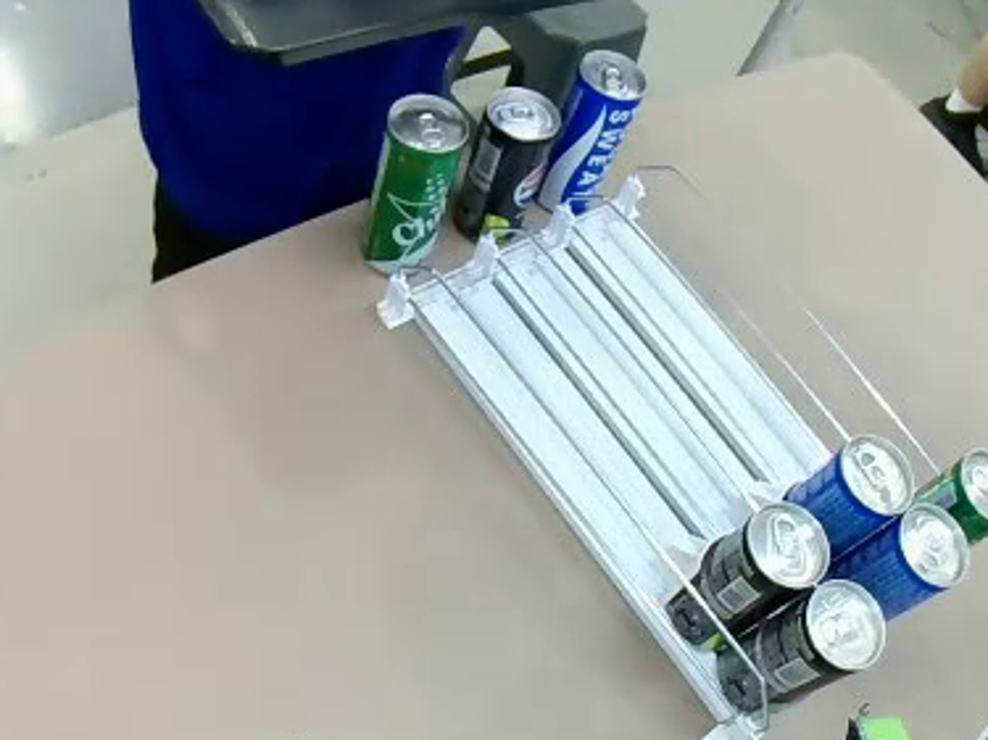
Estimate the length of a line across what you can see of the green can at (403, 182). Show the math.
Real span ≈ 4.6 cm
Edge pixels: (378, 177), (448, 192)
Span in pixels = √((448 - 378)² + (192 - 177)²) = 72 px
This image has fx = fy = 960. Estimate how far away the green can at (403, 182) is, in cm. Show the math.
Distance from the camera = focal length × real span / span in pixels = 960 × 4.6 / 72 = 61.3 cm
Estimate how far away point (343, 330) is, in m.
0.639
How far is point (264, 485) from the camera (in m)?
0.579
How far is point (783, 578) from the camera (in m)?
0.502
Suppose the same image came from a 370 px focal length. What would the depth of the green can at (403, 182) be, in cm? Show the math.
Distance from the camera = focal length × real span / span in pixels = 370 × 4.6 / 72 = 23.6 cm
